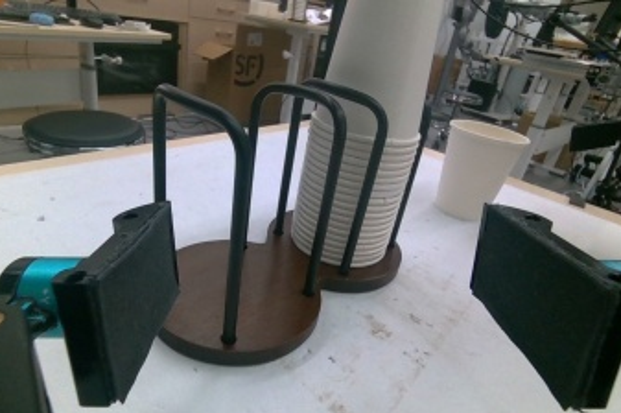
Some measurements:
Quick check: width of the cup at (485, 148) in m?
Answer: 0.06 meters.
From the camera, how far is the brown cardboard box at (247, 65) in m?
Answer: 2.66 meters.
